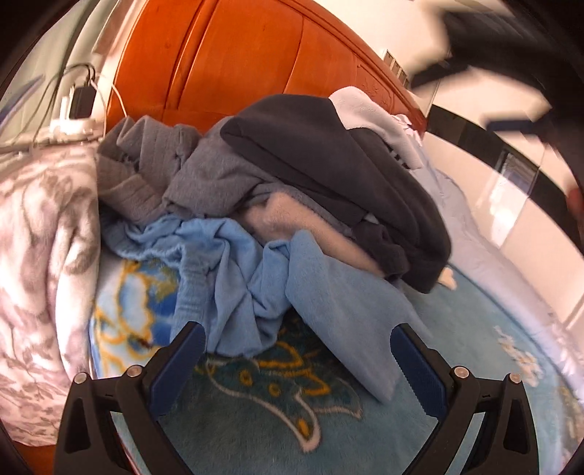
The distance between the lens and the spot at column 158, row 233 is 18.9 centimetres.
The teal blanket at column 255, row 430 is at a depth of 11.0 centimetres.
Between the teal blanket at column 255, row 430 and the dark fleece at column 328, row 171, the distance is 21.1 centimetres.
The actual distance between the spot at column 198, row 417 and the spot at column 344, row 234 is close to 20.7 centimetres.
Measured from the camera, the spot at column 344, row 234 sits behind the spot at column 327, row 437 by 11.1 centimetres.
Of the spot at column 198, row 417 and the dark fleece at column 328, row 171, the one farther from the camera is the dark fleece at column 328, row 171.
Measured point to point, the spot at column 296, row 413 and the spot at column 158, row 233 are 19.7 centimetres apart.
The straight-line distance between the spot at column 327, row 437 and the spot at column 160, row 120 is 53.0 centimetres.
